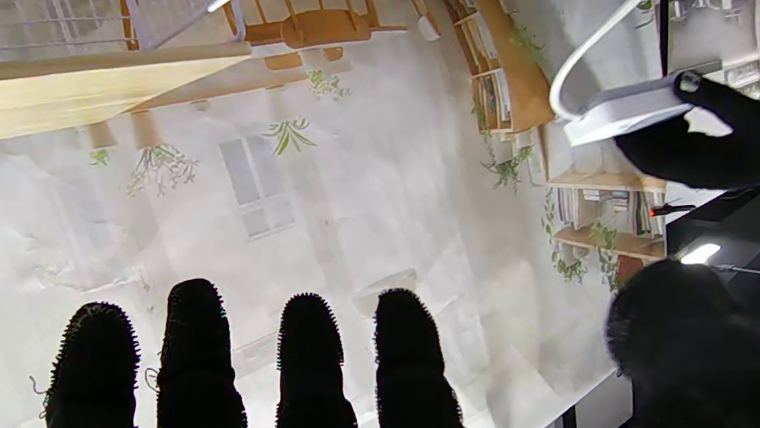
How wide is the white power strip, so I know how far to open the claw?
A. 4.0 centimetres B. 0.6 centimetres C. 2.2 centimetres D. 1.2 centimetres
A. 4.0 centimetres
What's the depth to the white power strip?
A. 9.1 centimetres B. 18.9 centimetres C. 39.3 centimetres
C. 39.3 centimetres
